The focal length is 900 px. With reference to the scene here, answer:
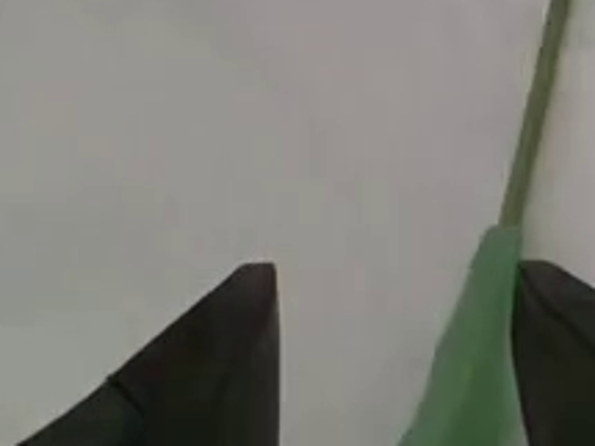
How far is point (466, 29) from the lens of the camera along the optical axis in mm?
230

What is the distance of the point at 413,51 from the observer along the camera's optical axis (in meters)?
0.23

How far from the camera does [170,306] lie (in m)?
0.24

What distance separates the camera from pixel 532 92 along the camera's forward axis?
0.22 m

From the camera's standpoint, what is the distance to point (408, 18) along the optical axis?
23.8 centimetres

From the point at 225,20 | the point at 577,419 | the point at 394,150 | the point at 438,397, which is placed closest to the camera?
the point at 577,419

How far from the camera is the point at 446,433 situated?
0.20 metres

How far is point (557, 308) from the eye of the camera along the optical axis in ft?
0.29

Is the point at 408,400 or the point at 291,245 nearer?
the point at 408,400

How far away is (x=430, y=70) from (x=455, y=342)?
0.07 m

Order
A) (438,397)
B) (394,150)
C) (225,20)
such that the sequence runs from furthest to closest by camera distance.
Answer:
(225,20)
(394,150)
(438,397)

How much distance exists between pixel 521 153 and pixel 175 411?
0.16 meters

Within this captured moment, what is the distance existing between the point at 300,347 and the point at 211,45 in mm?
96

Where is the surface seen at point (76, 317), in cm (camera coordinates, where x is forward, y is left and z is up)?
(24.8, 6.0, -2.5)

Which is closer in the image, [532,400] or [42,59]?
[532,400]

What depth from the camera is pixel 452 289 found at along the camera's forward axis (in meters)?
0.21

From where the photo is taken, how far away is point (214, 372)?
0.249 feet

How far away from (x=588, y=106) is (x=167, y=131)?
0.382 ft

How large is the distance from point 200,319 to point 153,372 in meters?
0.01

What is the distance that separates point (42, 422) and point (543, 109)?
153 mm

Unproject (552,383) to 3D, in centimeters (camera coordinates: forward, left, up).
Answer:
(9.0, -2.6, -1.6)

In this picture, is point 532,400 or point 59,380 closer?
point 532,400

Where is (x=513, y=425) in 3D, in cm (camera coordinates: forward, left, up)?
(19.4, -4.6, -4.3)
